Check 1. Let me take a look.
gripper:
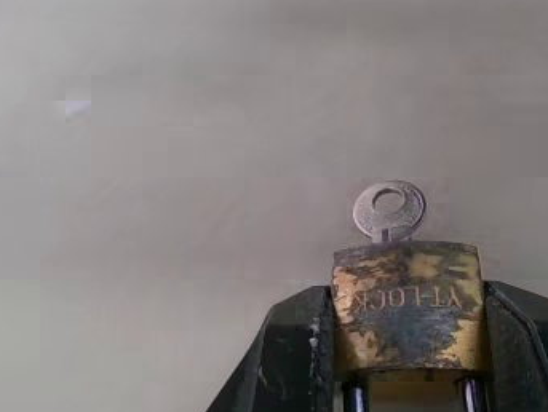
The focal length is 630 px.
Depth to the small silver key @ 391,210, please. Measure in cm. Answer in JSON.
{"estimate_cm": 11.4}
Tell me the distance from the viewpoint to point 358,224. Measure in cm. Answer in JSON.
{"estimate_cm": 11.5}
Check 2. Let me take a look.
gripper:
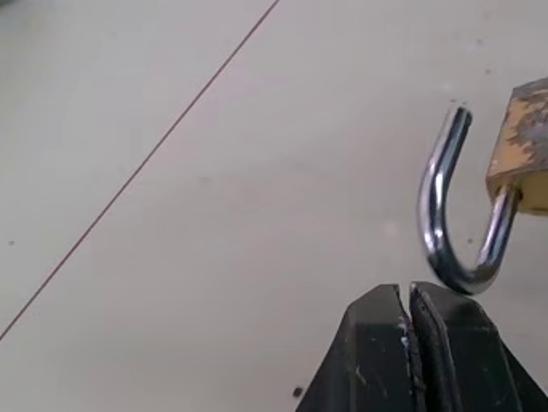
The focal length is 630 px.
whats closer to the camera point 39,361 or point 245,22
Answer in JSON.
{"estimate": "point 39,361"}
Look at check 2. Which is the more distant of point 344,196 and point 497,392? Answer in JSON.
{"estimate": "point 344,196"}
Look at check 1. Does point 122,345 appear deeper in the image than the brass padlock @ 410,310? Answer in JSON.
{"estimate": true}
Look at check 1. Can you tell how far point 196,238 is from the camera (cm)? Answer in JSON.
{"estimate_cm": 12.1}
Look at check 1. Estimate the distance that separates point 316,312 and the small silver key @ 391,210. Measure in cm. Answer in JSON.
{"estimate_cm": 3.7}
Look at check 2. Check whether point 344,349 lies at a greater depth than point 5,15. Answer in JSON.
{"estimate": false}
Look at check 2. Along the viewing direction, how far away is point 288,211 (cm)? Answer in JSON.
{"estimate_cm": 22.0}
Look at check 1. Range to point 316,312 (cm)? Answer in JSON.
{"estimate_cm": 8.3}
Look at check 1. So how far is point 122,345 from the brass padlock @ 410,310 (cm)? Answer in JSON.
{"estimate_cm": 5.1}
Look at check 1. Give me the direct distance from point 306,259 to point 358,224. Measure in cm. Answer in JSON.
{"estimate_cm": 1.2}
